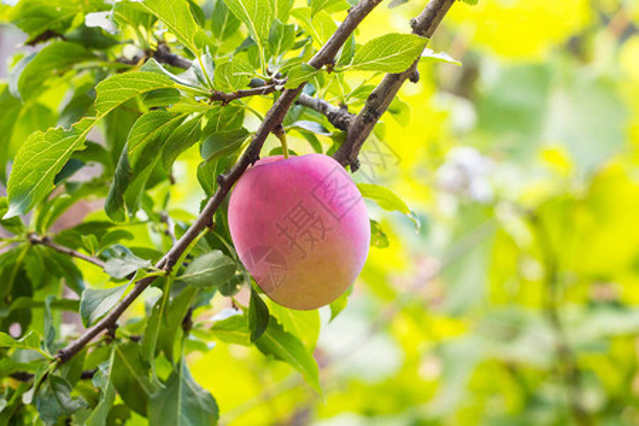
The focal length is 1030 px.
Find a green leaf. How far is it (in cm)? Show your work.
Location: (139, 161)
Endpoints: (111, 217), (164, 111)
Apparent size = √((164 − 111)² + (217 − 111)²) = 119 px
True size ≈ 4.1 cm
Distance = focal length × true size ÷ apparent size = 1030 × 4.1 ÷ 119 = 35.5 cm
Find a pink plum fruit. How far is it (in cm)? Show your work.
Location: (300, 229)
Endpoints: (274, 156), (325, 304)
Apparent size = √((325 − 274)² + (304 − 156)²) = 157 px
True size ≈ 5.1 cm
Distance = focal length × true size ÷ apparent size = 1030 × 5.1 ÷ 157 = 33.5 cm
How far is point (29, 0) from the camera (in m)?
0.397
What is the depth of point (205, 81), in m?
0.340
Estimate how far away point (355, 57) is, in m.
0.332
